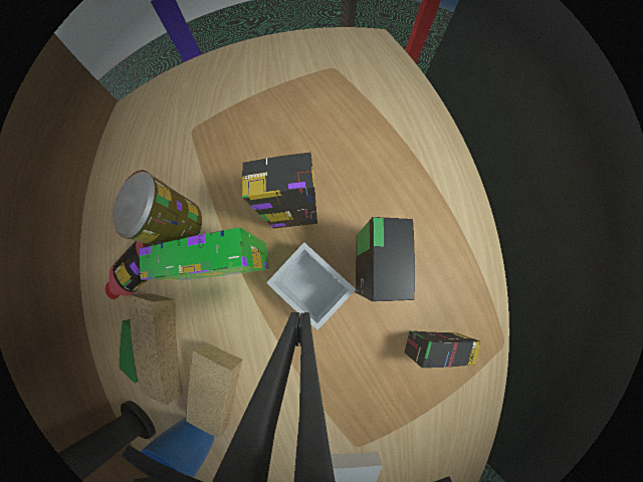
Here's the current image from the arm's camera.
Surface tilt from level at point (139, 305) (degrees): 0 degrees
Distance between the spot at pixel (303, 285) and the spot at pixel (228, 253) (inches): 4.2 inches
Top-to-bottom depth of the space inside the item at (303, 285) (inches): 1.6 inches
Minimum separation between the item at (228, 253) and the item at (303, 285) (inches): 0.6 inches
